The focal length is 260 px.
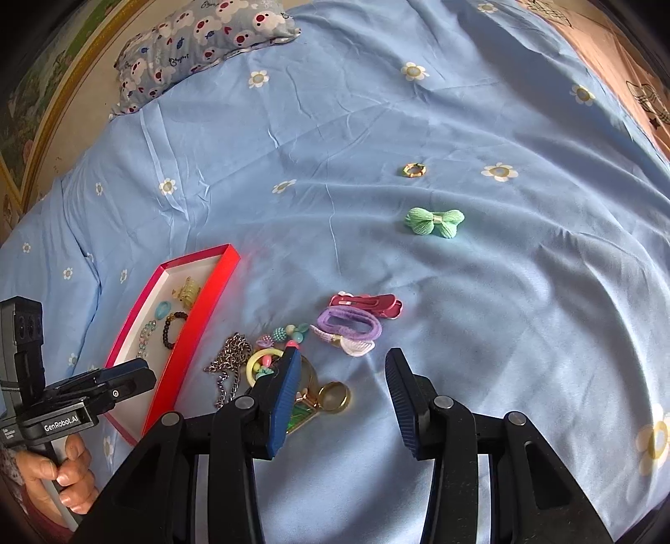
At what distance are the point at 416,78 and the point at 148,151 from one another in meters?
0.63

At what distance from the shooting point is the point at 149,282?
379mm

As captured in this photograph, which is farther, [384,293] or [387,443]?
[384,293]

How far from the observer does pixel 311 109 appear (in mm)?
412

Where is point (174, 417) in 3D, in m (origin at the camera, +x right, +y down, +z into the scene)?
(-0.054, 0.042, 0.063)

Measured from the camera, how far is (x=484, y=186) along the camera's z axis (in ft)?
0.76

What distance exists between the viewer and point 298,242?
0.29 m

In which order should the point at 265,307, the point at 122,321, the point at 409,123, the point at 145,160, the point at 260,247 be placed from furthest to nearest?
the point at 145,160 > the point at 122,321 > the point at 409,123 > the point at 260,247 > the point at 265,307

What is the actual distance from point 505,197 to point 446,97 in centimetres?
27.1

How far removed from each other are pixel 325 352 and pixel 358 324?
0.03 m

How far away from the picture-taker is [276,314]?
0.24 metres

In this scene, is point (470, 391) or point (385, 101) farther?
point (385, 101)

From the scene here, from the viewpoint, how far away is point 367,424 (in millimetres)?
138

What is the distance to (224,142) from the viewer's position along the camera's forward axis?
462mm

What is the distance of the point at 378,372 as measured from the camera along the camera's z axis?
16.0 cm

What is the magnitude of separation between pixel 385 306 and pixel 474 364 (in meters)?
0.07

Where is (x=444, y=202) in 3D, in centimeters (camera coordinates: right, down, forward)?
(9.7, -7.9, 21.8)

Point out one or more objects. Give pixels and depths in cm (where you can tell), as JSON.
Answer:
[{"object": "blue bedsheet", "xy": [461, 126], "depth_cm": 32.7}, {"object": "purple hair tie", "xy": [350, 324]}, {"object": "green bow", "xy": [434, 222], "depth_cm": 19.6}]
